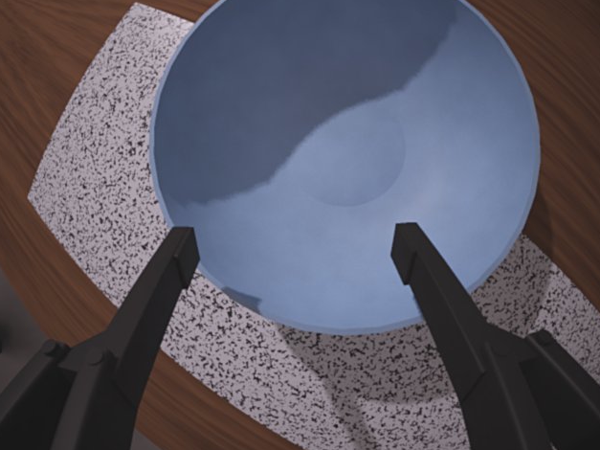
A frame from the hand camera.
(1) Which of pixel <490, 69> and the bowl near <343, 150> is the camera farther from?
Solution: The bowl near <343, 150>.
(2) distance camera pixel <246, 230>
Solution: 16.4 cm.
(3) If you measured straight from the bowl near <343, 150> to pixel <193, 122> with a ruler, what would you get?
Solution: 8.8 cm.
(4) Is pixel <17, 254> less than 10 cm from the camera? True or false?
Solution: False.
